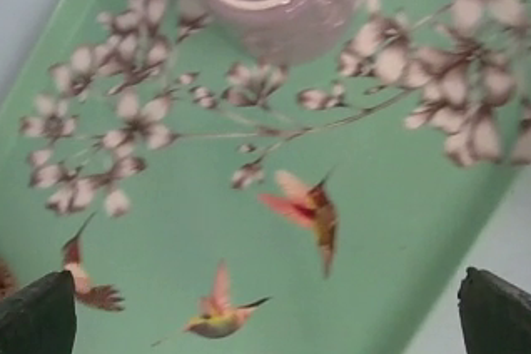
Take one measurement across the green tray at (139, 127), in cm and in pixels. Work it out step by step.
Real span ≈ 30.7 cm
Edge pixels: (44, 37), (435, 299)
Apparent span = √((435 − 44)² + (299 − 37)²) = 471 px
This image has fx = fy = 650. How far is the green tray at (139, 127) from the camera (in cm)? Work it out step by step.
Depth = focal length × real span / apparent span = 650 × 30.7 / 471 = 42.4 cm
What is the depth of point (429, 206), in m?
0.395
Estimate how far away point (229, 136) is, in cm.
41.8
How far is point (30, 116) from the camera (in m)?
0.447
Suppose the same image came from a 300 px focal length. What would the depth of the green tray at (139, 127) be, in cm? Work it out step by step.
Depth = focal length × real span / apparent span = 300 × 30.7 / 471 = 19.6 cm
